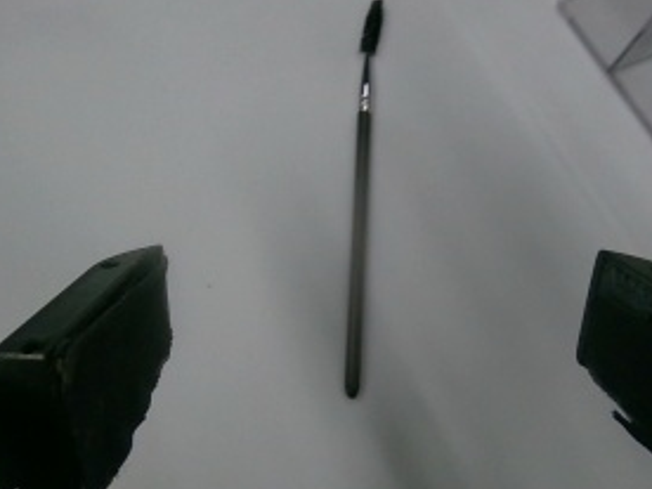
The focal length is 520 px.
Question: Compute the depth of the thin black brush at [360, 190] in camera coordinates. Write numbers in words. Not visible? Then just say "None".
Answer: twenty-one centimetres

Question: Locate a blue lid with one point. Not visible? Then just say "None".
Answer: None

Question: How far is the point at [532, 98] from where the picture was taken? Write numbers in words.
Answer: twenty-two centimetres

